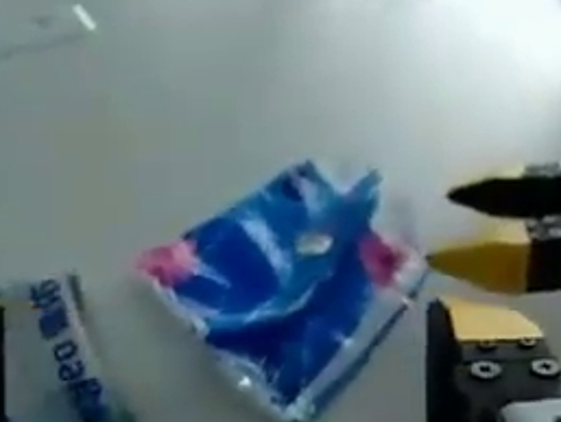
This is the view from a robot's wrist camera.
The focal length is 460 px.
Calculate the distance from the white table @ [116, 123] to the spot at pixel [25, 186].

78 mm.

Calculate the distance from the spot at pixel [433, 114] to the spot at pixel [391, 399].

254 mm.

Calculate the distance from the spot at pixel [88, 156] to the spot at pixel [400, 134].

230 mm.

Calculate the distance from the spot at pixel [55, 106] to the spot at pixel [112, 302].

150 mm.

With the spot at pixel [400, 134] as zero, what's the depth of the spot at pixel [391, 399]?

-138 mm.

